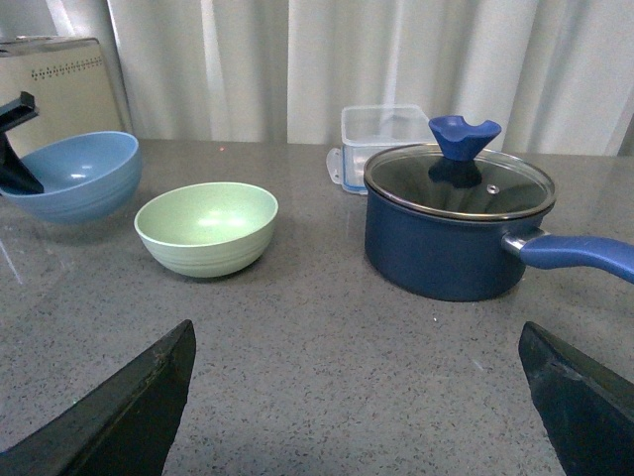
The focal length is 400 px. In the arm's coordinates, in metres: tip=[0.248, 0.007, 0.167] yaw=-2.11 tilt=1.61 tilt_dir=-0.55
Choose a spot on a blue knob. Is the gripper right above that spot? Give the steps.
Blue knob: at (465, 134)
Going straight down, the gripper lands: below the image
Gap right in the image ≈ 0.122 m
Gap up in the image ≈ 0.271 m
Image right, in the arm's axes = (cos(yaw), sin(yaw)) = (cos(-2.11), sin(-2.11)) = (-0.513, -0.858)
Image up, in the arm's axes = (-sin(yaw), cos(yaw)) = (0.858, -0.513)
Move = gap right · image right + gap up · image up = 0.122 · (-0.513, -0.858) + 0.271 · (0.858, -0.513) = (0.170, -0.244) m
Target = tip + move = (0.248, 0.007) + (0.170, -0.244) = (0.418, -0.237) m
Distance to move = √(0.170² + (-0.244)²) = 0.297 m
Lined up (within 0.02 m)? 0.297 ≥ 0.02, so no
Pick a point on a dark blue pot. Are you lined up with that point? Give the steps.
Dark blue pot: at (451, 238)
Going straight down, the gripper lands: below the image
Gap right in the image ≈ 0.097 m
Gap up in the image ≈ 0.205 m
Image right, in the arm's axes = (cos(yaw), sin(yaw)) = (cos(-2.11), sin(-2.11)) = (-0.513, -0.858)
Image up, in the arm's axes = (-sin(yaw), cos(yaw)) = (0.858, -0.513)
Move = gap right · image right + gap up · image up = 0.097 · (-0.513, -0.858) + 0.205 · (0.858, -0.513) = (0.126, -0.188) m
Target = tip + move = (0.248, 0.007) + (0.126, -0.188) = (0.374, -0.181) m
Distance to move = √(0.126² + (-0.188)²) = 0.226 m
Lined up (within 0.02 m)? 0.226 ≥ 0.02, so no
